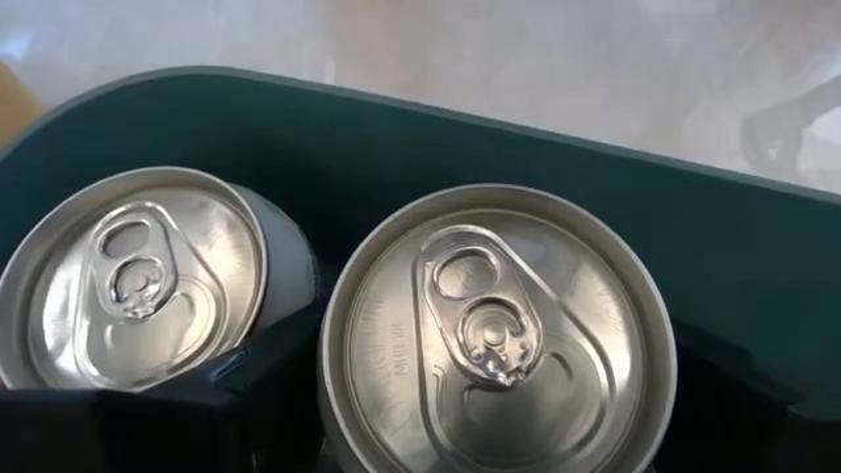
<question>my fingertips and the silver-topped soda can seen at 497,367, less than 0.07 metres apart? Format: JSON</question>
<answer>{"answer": true}</answer>
